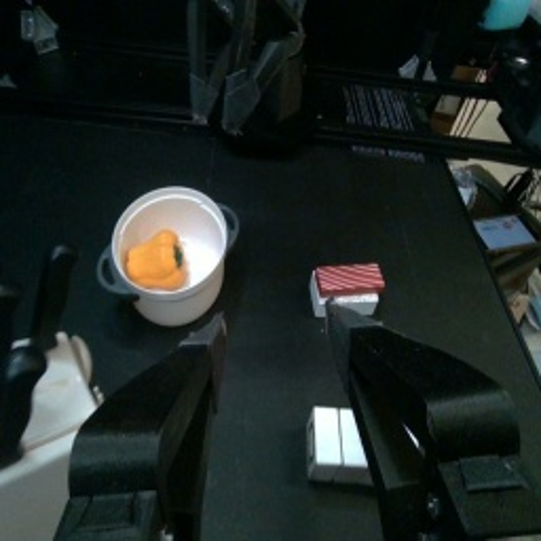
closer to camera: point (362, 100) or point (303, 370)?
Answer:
Point (303, 370).
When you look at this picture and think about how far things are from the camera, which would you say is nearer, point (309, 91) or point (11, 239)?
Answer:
Point (11, 239).
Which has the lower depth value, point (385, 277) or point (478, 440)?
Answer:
Point (478, 440).
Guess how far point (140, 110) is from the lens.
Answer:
21.4 inches.
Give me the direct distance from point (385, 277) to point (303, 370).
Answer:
6.2 inches.
